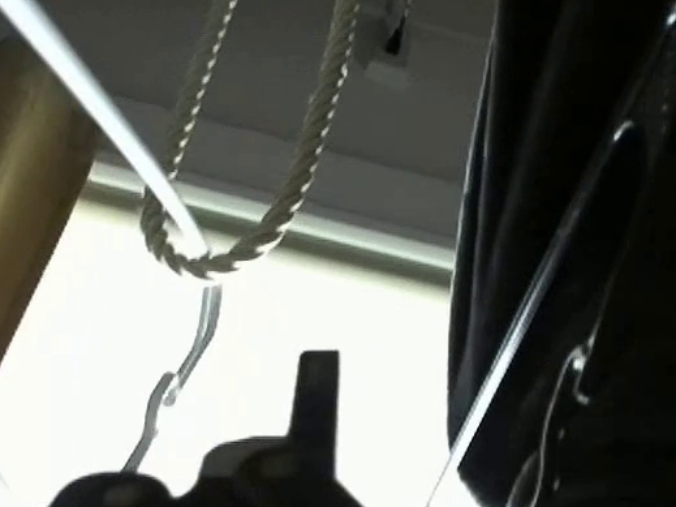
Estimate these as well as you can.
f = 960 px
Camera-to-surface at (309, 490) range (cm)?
around 11.5 cm
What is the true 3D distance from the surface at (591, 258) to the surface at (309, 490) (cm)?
around 37.9 cm
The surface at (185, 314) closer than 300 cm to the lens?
yes
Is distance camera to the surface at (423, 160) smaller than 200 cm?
yes
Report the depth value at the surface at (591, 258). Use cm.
around 47.1 cm
